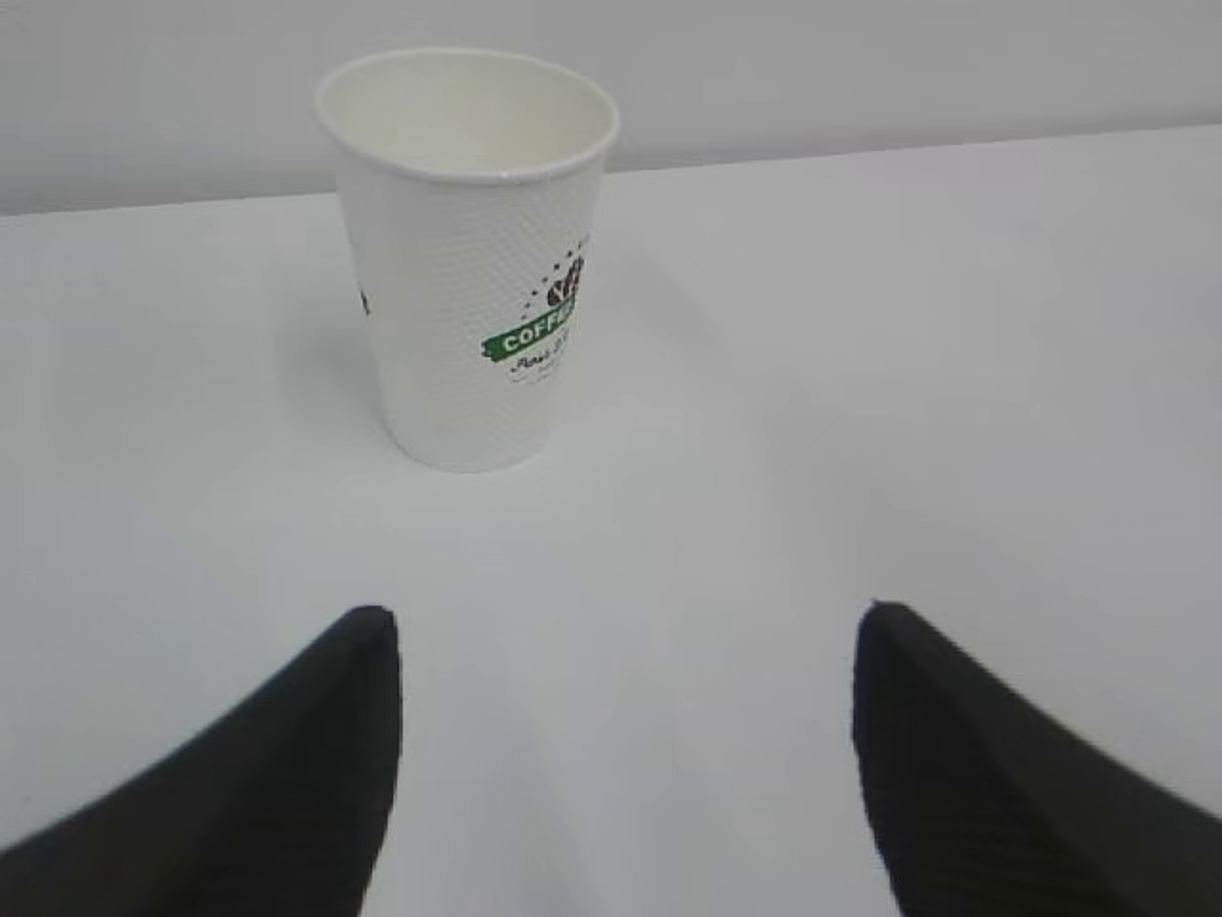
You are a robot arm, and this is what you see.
true length of the paper cup at x=472, y=151 (m) ... 0.130
the paper cup at x=472, y=151 width estimate (m) ... 0.068
